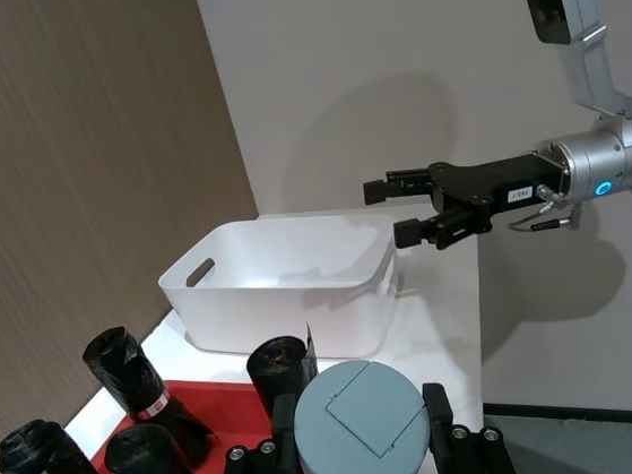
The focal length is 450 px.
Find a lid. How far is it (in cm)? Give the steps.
Position in the image: (357, 431)
Edge pixels: (295, 435), (428, 424)
Span in pixels = sqrt((428 - 295)^2 + (435 - 424)^2) = 133 px
Physical span: about 4.9 cm
Depth = focal length * physical span / span in pixels = 450 * 4.9 / 133 = 16.6 cm
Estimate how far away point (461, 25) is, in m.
0.797
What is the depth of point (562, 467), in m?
1.139
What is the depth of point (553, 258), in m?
0.997
